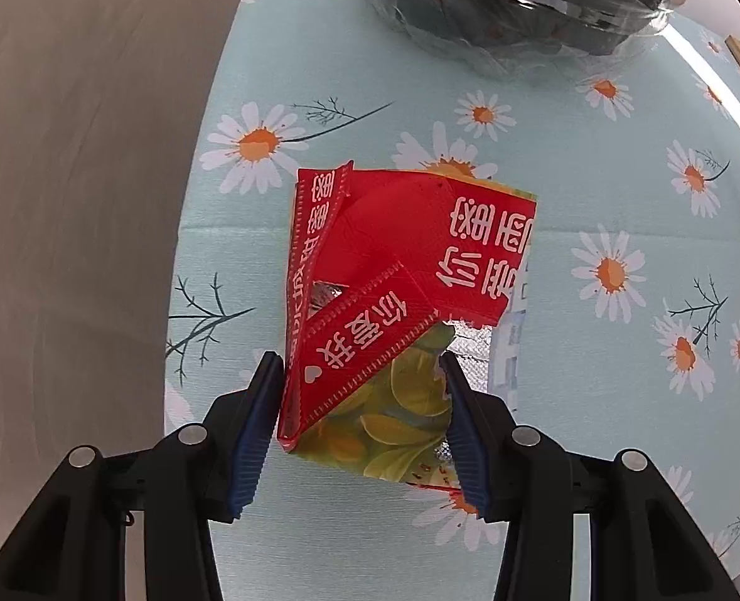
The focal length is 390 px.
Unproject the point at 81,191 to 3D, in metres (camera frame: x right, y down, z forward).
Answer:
(-0.316, -0.112, 0.323)

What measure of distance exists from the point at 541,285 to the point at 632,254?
0.227ft

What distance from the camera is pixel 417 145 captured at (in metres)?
0.20

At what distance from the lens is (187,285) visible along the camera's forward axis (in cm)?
17.5

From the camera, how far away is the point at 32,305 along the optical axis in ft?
0.85

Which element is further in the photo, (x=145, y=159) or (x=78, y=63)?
(x=145, y=159)

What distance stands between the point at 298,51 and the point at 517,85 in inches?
5.68

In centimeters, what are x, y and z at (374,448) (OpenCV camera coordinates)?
(0.2, 4.8, 11.9)

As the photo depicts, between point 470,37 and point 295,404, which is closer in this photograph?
point 295,404

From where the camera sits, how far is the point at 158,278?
522 millimetres

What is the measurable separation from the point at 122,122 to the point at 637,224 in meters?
0.55

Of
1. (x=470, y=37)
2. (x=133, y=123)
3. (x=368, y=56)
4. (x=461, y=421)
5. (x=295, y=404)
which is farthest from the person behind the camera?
(x=133, y=123)

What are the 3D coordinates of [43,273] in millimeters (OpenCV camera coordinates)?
(-314, -18, 274)

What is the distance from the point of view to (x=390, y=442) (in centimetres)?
12.0

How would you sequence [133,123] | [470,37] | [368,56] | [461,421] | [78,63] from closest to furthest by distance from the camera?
[461,421]
[470,37]
[368,56]
[78,63]
[133,123]

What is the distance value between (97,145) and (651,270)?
53.2 centimetres

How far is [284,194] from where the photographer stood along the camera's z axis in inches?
7.35

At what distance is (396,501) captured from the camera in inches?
6.27

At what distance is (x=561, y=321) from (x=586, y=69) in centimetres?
17.4

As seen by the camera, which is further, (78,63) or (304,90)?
(78,63)

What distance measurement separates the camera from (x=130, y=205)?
429 mm

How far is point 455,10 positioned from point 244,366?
0.21 m

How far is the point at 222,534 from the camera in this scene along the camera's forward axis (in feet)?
0.50
